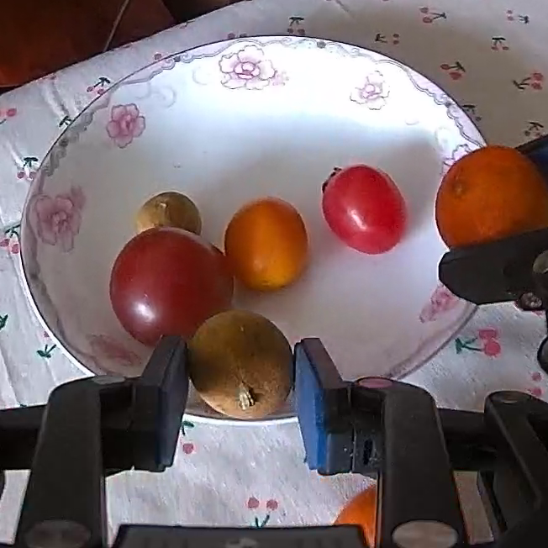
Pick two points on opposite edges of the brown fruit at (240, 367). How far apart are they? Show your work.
Real span: about 2.8 cm
Opposite edges: (240, 309), (240, 419)
Span in the image = 419 - 309 = 110 px
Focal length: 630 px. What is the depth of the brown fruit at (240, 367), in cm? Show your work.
Distance from the camera = focal length * real span / span in the image = 630 * 2.8 / 110 = 16.0 cm
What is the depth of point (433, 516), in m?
0.06
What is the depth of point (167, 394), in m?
0.12
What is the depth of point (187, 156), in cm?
28.0
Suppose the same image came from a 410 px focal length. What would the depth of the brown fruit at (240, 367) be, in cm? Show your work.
Distance from the camera = focal length * real span / span in the image = 410 * 2.8 / 110 = 10.4 cm
